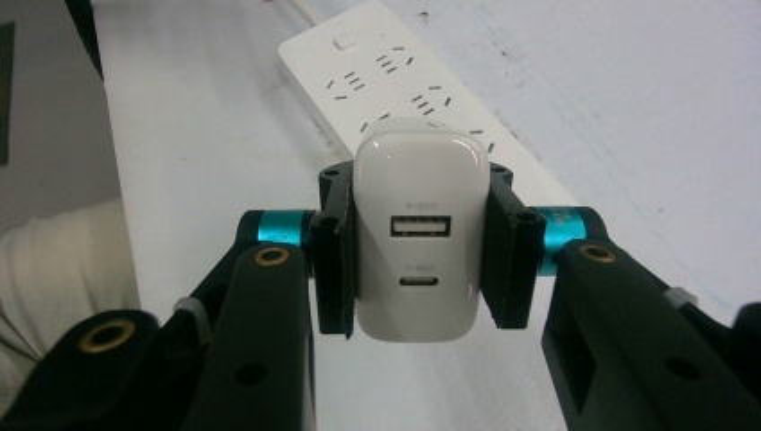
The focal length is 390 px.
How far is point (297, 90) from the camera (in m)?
0.273
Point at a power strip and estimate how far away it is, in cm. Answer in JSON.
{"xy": [368, 76], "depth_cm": 25.7}
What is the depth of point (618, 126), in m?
0.266
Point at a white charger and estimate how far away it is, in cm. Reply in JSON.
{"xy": [420, 162], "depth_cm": 9.4}
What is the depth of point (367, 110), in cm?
24.6
